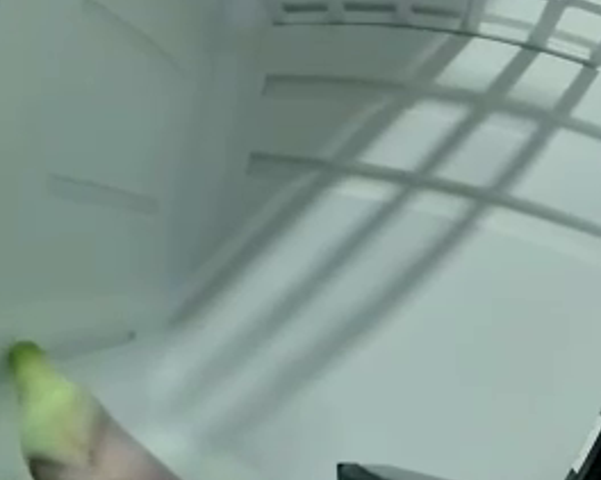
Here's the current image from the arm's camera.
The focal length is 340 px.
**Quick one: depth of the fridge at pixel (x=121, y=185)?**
11 cm.

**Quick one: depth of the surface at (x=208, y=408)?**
16 cm.

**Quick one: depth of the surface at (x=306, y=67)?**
17 cm.

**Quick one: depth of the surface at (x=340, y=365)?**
15 cm.

